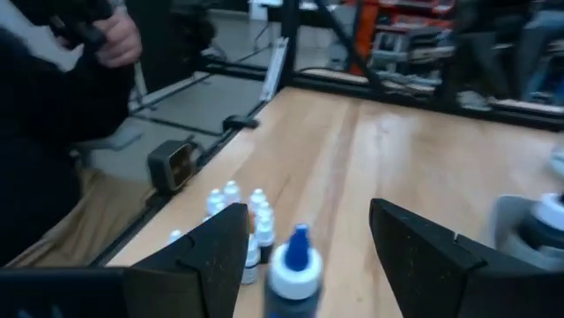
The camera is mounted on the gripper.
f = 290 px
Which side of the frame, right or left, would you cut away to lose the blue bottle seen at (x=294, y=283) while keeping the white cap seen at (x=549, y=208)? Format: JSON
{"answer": "left"}

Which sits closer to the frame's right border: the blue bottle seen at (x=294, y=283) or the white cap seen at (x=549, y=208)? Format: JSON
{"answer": "the white cap"}

